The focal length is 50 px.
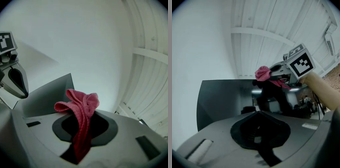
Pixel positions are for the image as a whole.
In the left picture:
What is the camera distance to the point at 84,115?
0.086 meters

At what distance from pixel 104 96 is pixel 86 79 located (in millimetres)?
572

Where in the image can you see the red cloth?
(81, 110)

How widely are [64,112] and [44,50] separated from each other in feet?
1.683

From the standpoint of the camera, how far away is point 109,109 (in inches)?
55.18

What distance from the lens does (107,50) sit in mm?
468

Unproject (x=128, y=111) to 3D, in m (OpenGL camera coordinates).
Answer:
(1.516, -0.938, -1.222)

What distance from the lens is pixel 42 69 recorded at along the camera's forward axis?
0.386 m

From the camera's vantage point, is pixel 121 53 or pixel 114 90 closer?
pixel 121 53

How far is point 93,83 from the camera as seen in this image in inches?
25.65

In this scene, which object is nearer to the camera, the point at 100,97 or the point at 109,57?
the point at 109,57

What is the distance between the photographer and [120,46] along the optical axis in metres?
0.464

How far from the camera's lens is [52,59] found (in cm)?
37.9

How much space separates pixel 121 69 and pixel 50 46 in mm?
970

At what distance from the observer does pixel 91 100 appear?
0.093m

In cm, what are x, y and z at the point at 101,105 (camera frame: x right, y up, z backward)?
(41.7, -51.3, -106.9)

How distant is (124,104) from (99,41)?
205.6 centimetres

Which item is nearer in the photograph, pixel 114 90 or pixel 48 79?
pixel 48 79
